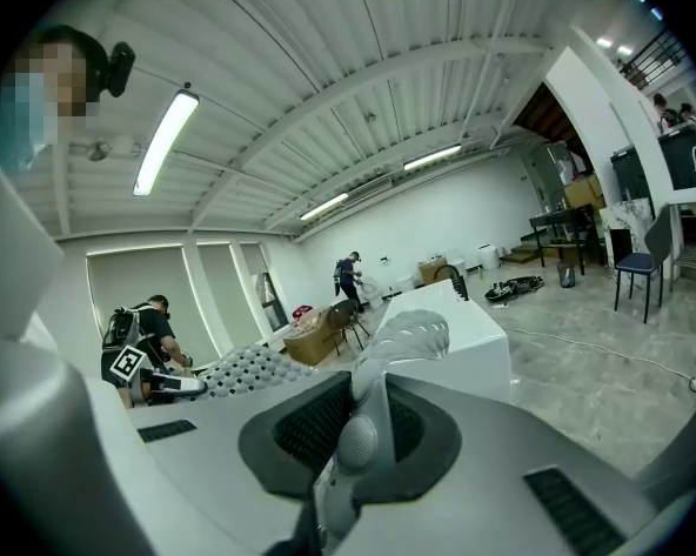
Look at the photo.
Q: Along the camera's optical axis, how much farther is pixel 320,230 than pixel 200,357? Report lengths in m.
A: 2.96 m.
Q: Which one is closer to the lens, pixel 320,250 or pixel 227,333, in this image?
A: Pixel 227,333.
Q: Is pixel 416,180 or is the point at 457,332 the farther one from the camera?
A: Pixel 416,180.
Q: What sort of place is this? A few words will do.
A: A large white-walled indoor workspace
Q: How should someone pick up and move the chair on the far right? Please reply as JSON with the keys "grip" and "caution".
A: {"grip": "Hold it by the backrest and the edge of the seat", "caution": "Lift it rather than dragging it, and keep its thin legs clear of the cable on the floor"}
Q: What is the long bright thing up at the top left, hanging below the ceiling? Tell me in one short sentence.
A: It is a long tube-style ceiling light that is switched on.
